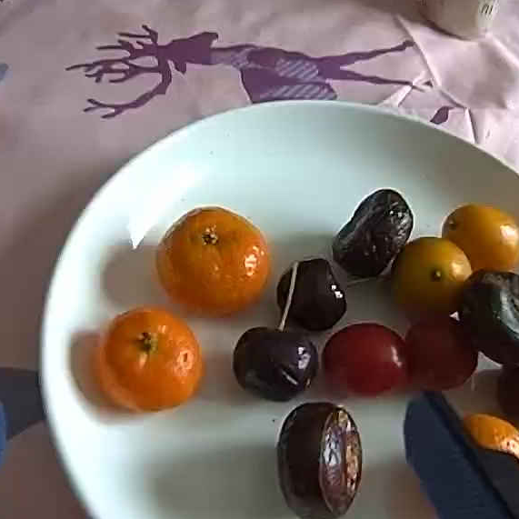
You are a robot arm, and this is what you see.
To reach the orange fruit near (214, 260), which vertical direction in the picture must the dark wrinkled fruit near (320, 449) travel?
up
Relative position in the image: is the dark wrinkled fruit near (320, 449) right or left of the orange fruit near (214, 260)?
right
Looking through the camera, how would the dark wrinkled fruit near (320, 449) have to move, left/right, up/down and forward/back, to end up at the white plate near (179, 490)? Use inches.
left: 1.7 inches / down: 1.0 inches / forward: 0.9 inches
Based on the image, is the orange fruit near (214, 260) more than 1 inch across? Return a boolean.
true
